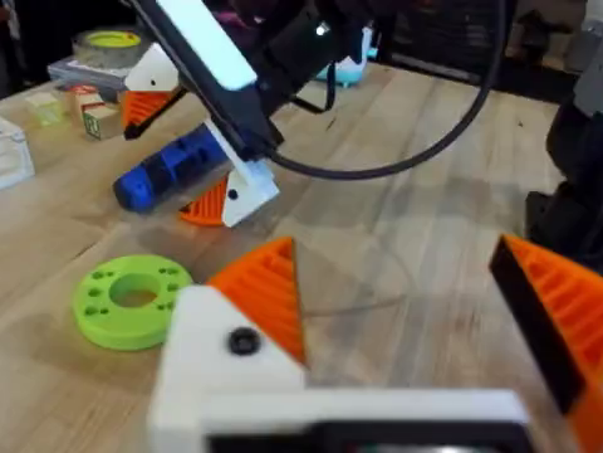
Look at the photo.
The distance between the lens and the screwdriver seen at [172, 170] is 47.2 cm.
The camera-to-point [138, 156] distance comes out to 54.8 cm.
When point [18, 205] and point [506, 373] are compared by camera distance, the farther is point [18, 205].
